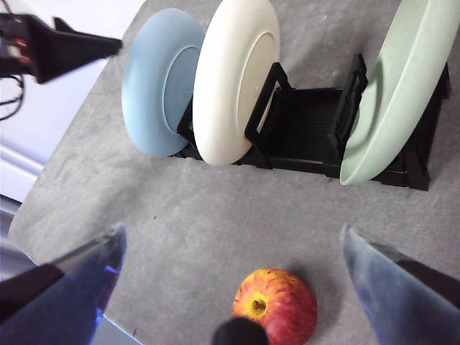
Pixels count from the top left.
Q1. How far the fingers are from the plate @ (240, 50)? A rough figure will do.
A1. roughly 8 inches

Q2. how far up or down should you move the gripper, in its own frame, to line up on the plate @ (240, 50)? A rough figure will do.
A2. 3 inches up

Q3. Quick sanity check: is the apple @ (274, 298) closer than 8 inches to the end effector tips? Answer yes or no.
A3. yes

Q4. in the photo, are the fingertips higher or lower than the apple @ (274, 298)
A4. higher

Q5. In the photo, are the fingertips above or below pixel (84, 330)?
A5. above

